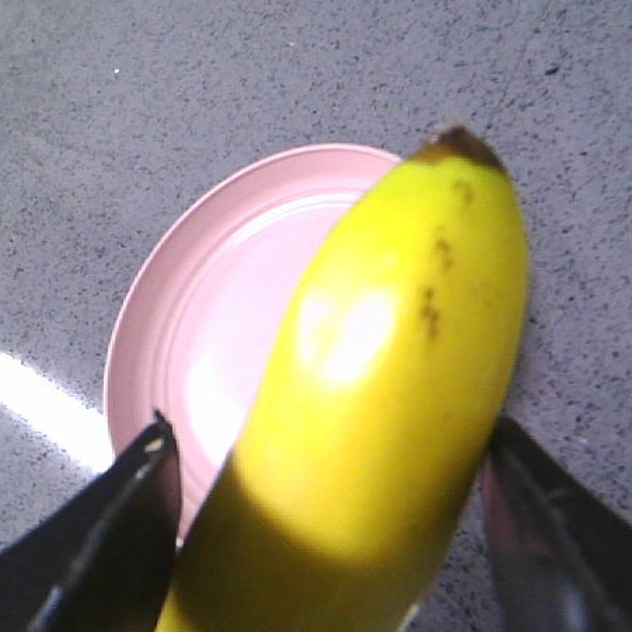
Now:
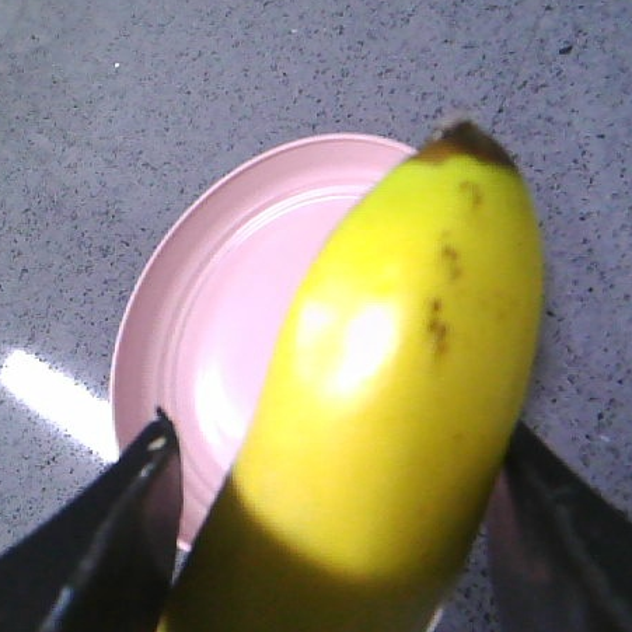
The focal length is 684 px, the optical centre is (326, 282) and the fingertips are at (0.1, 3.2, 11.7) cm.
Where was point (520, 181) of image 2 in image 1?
[509, 183]
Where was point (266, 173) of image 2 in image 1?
[262, 179]
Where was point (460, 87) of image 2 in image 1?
[451, 103]
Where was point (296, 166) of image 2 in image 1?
[291, 173]
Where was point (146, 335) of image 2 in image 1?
[140, 335]
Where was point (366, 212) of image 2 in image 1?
[366, 207]
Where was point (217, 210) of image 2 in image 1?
[213, 215]
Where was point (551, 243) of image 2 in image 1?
[534, 253]
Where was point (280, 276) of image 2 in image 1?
[274, 280]
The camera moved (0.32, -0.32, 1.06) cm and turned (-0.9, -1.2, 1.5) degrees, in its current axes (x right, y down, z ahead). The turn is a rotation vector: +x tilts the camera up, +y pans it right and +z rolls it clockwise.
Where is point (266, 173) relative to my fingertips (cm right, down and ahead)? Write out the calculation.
Match in image 1: (262, 179)
Lens distortion: small
Corrected for the turn = (262, 179) rotated by (0.9, 1.2, -1.5) degrees = (273, 170)
Shift in x = 273 − 266 = 7 px, too small to triangulate
Depth ≈ 35.6 cm
Right of the camera = (x − centre x) × depth ÷ focal length = (266 − 326) × 35.6 ÷ 684 = -3.1 cm
Down from the camera = (y − centre y) × depth ÷ focal length = (173 − 282) × 35.6 ÷ 684 = -5.7 cm
From the fingertips = (right, down, depth) − fingertips = (-3.1, -5.7, 35.6) − (0.1, 3.2, 11.7) = (-3.2, -8.9, 23.9) cm
Between the fingers? no
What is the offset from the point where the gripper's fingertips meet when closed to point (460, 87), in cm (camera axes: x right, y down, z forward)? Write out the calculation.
Match in image 1: (451, 103)
Lens distortion: small
Corrected for the turn = (451, 103) rotated by (0.9, 1.2, -1.5) degrees = (462, 87)
Shift in x = 462 − 460 = 2 px, too small to triangulate
Depth ≈ 33.7 cm
Right of the camera = (x − centre x) × depth ÷ focal length = (460 − 326) × 33.7 ÷ 684 = 6.6 cm
Down from the camera = (y − centre y) × depth ÷ focal length = (87 − 282) × 33.7 ÷ 684 = -9.6 cm
From the fingertips = (right, down, depth) − fingertips = (6.6, -9.6, 33.7) − (0.1, 3.2, 11.7) = (6.5, -12.8, 22.0) cm
Between the fingers? no
